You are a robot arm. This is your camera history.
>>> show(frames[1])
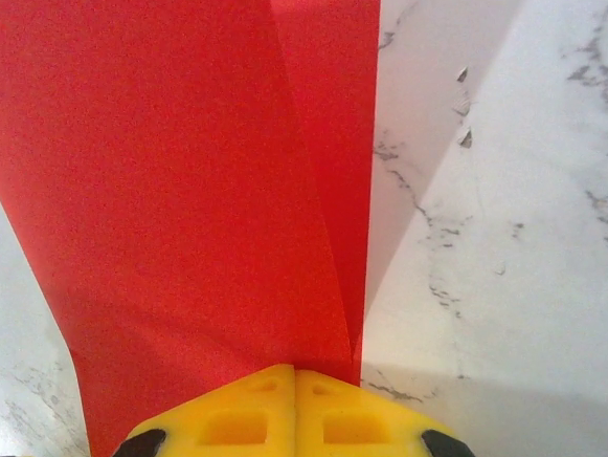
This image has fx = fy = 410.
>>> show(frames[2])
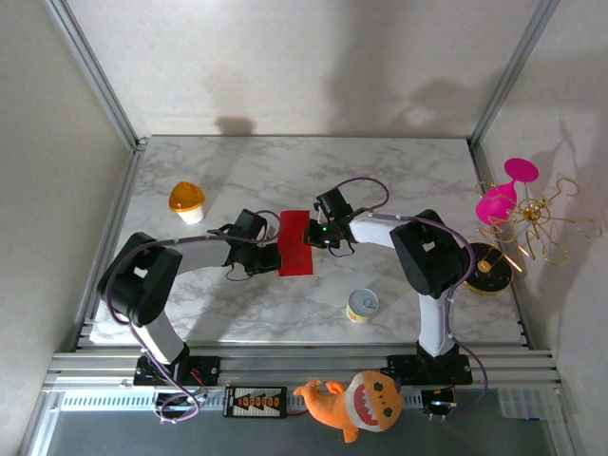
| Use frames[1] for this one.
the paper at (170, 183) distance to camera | 9.5cm |
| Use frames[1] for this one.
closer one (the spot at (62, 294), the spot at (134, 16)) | the spot at (134, 16) |
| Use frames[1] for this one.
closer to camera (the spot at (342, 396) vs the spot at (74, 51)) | the spot at (342, 396) |
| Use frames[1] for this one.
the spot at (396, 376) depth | 7.3cm |
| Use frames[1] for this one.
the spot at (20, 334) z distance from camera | 14.7cm |
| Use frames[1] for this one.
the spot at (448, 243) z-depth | 6.5cm |
